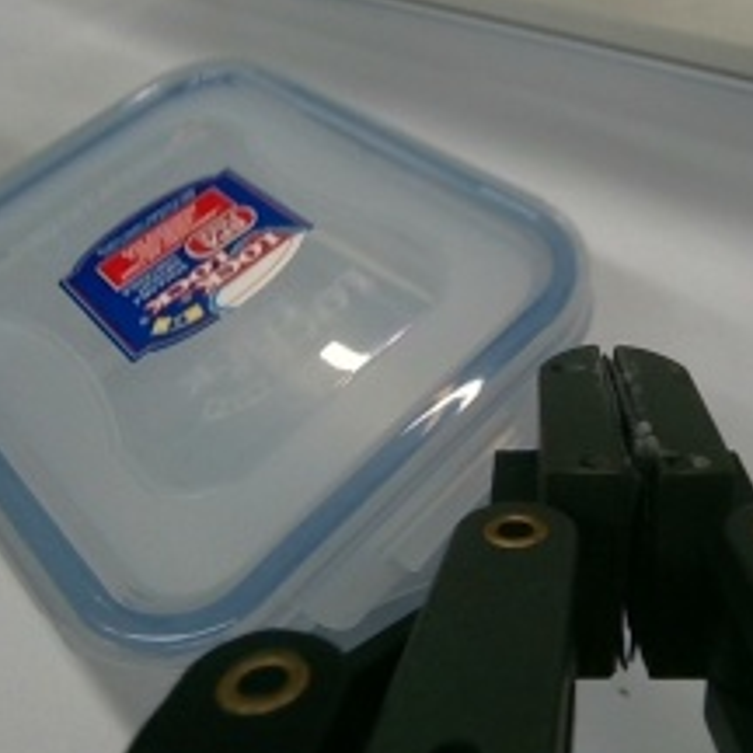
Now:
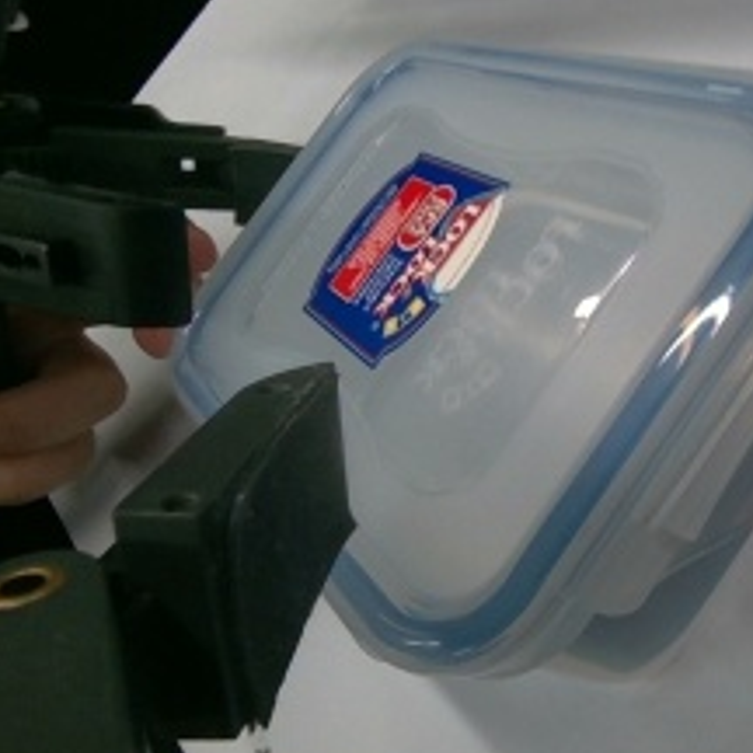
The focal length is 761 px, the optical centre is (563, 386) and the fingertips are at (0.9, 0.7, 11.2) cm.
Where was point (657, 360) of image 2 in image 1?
[410, 421]
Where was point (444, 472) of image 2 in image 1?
[192, 476]
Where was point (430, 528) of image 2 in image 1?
[157, 527]
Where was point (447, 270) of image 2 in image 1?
[234, 287]
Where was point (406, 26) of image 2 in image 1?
[216, 25]
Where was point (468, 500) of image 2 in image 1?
[211, 506]
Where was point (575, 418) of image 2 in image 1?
[331, 451]
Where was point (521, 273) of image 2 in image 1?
[308, 310]
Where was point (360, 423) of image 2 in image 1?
[107, 413]
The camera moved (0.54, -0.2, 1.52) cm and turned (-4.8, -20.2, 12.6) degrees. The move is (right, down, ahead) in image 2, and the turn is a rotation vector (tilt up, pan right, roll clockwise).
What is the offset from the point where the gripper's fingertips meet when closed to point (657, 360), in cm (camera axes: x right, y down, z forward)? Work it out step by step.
Match in image 1: (410, 421)
Lens distortion: small
With the camera's turn undone = (410, 421) rotated by (4.8, 20.2, -12.6) degrees = (683, 360)
Parallax in x = 683 - 657 = 26 px
Pixels from centre = 683 - 563 = 120 px
Depth = (focal length * move right - pixels from centre * move ahead) / parallax = (761 * 0.54 - 120 * 1.52) / 26 = (410.94 - 182.4) / 26 = 228.54 / 26 = 8.8 cm
Right of the camera = (x - centre x) * depth / focal length = (657 - 563) * 8.8 / 761 = 1.1 cm
Down from the camera = (y - centre y) * depth / focal length = (360 - 386) * 8.8 / 761 = -0.3 cm
Offset = (right, down, depth) - fingertips = (1.1, -0.3, 8.8) - (0.9, 0.7, 11.2) = (0.2, -1.0, -2.4) cm
Between the fingers? maybe
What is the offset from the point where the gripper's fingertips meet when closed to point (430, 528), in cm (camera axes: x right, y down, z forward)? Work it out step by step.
Match in image 1: (157, 527)
Lens distortion: small
With the camera's turn undone = (157, 527) rotated by (4.8, 20.2, -12.6) degrees = (487, 498)
Parallax in x = 487 - 430 = 57 px
Pixels from centre = 487 - 563 = -76 px
Depth = (focal length * move right - pixels from centre * move ahead) / parallax = (761 * 0.54 - (-76) * 1.52) / 57 = (410.94 - (-115.52)) / 57 = 526.46 / 57 = 9.2 cm
Right of the camera = (x - centre x) * depth / focal length = (430 - 563) * 9.2 / 761 = -1.6 cm
Down from the camera = (y - centre y) * depth / focal length = (528 - 386) * 9.2 / 761 = 1.7 cm
Offset = (right, down, depth) - fingertips = (-1.6, 1.7, 9.2) - (0.9, 0.7, 11.2) = (-2.5, 1.0, -2.0) cm
Between the fingers? maybe
